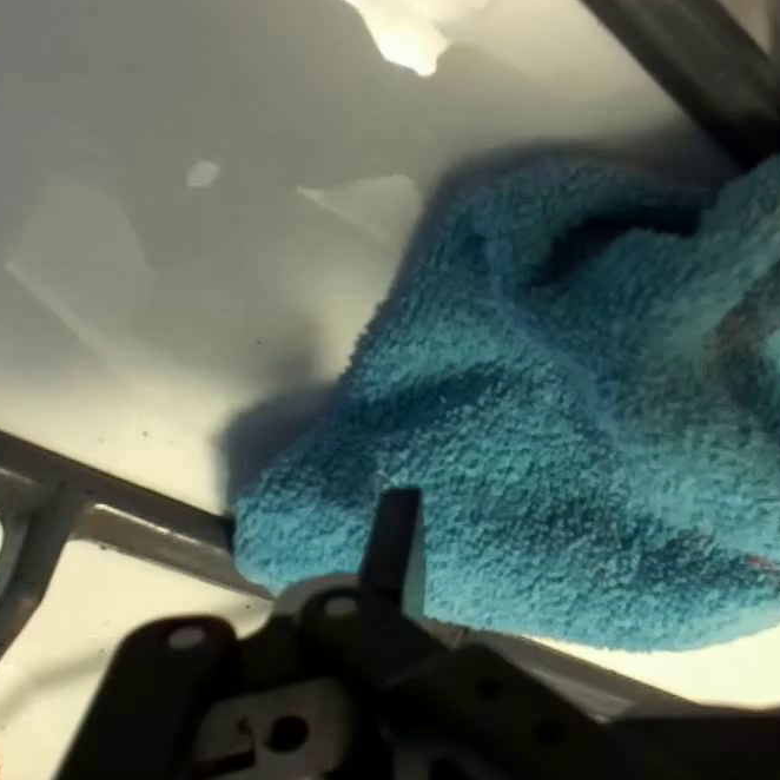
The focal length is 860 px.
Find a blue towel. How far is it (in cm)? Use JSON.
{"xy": [610, 368], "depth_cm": 16.5}
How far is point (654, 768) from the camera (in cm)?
7.7
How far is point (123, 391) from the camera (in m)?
0.179
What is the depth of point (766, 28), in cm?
17.7
